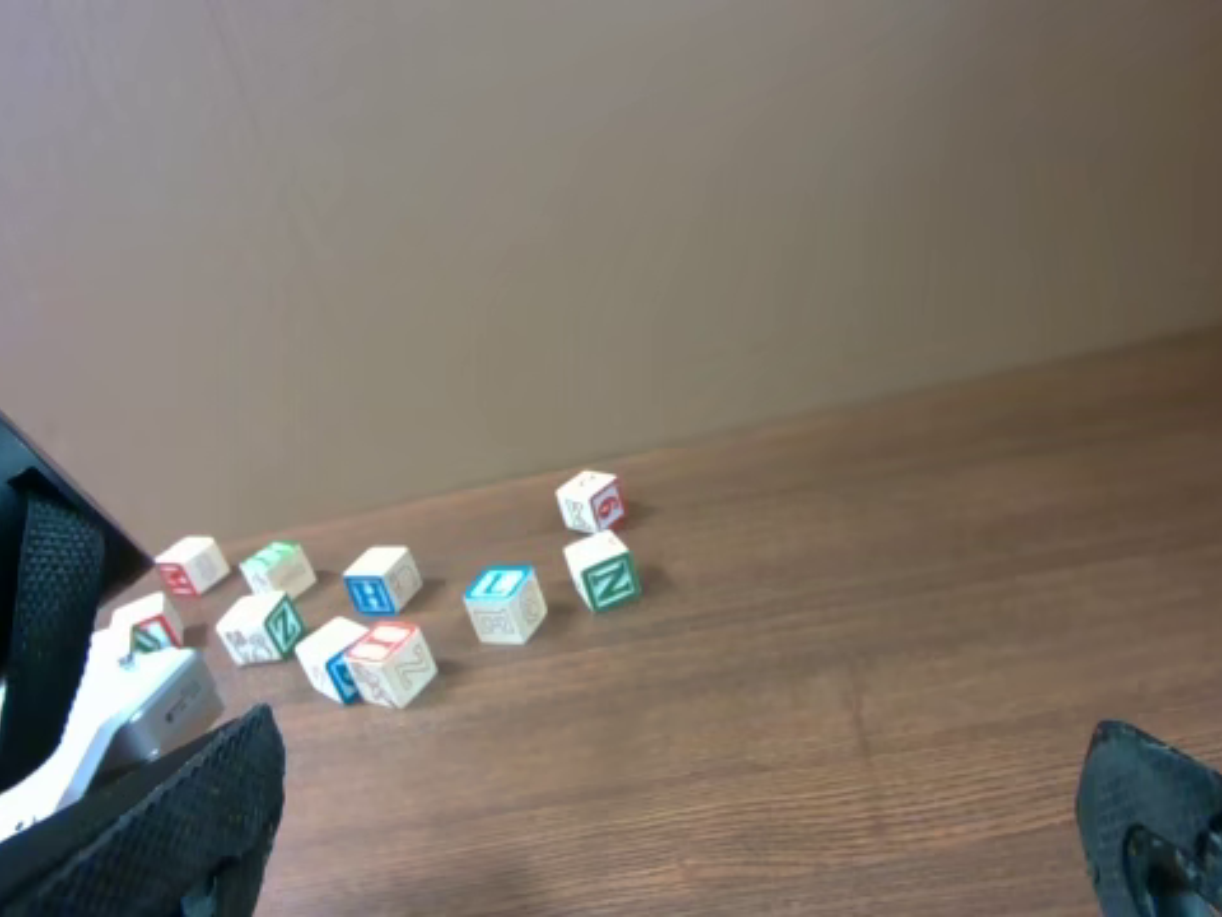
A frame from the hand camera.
**Question:** If the photo were rotated a quarter turn clockwise, would the pale wooden cube at (393, 663) end up nearer the top or bottom?
**Answer:** Top

**Question:** If the camera turned toward the pale wooden cube at (393, 663) and badly overshot, from which edge of the view would the pale wooden cube at (393, 663) leave, right or left?
**Answer:** Right

